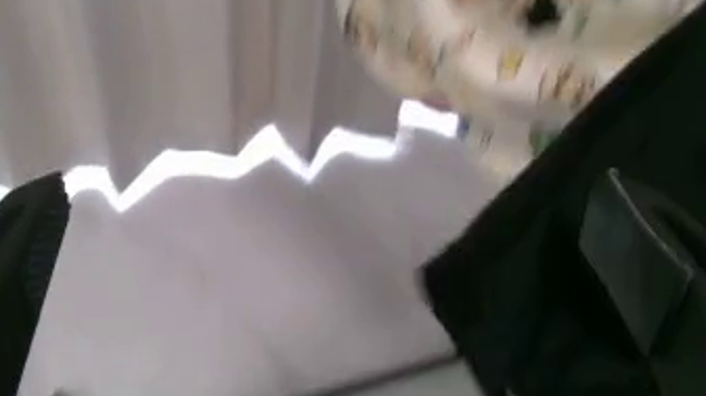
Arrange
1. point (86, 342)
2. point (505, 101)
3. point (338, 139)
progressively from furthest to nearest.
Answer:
point (338, 139) → point (86, 342) → point (505, 101)

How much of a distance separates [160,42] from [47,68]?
21.9 cm

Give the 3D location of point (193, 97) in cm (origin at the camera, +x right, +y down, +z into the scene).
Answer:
(-33.8, -21.1, 141.5)

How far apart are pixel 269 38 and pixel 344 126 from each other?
0.955 ft

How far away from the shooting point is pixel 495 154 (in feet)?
2.24

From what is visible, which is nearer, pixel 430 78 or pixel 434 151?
pixel 430 78

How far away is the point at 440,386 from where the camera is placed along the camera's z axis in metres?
1.22

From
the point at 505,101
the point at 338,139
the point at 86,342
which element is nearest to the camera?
the point at 505,101

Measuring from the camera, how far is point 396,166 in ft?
5.04

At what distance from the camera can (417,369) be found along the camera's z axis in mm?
1233

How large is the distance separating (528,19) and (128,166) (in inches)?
40.90

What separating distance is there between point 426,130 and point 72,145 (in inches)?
30.98

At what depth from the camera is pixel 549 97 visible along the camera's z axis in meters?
0.59

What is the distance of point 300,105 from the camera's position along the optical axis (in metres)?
1.47

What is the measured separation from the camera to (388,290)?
4.390 feet

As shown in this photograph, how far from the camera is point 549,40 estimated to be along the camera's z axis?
23.24 inches

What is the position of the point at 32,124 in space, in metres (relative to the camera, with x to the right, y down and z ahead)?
(-0.649, -0.148, 1.315)

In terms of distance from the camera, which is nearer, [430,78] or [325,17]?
[430,78]

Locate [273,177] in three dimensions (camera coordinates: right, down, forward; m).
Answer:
(-0.175, -0.043, 1.458)

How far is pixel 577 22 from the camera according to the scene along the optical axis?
566 millimetres

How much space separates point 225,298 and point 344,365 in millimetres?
254

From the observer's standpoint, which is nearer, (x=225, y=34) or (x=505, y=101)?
(x=505, y=101)

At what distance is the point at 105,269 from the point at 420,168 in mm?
710
